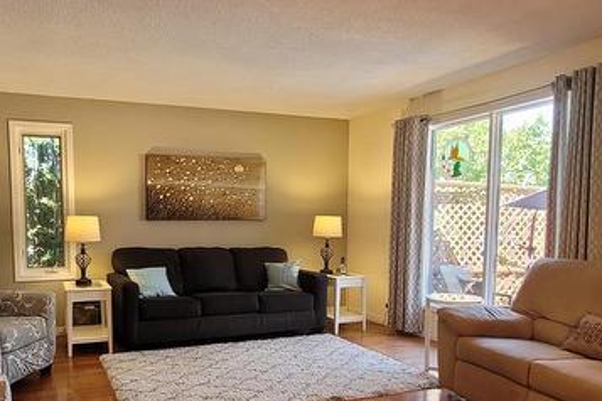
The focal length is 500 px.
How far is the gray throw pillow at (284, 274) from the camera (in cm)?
507.8
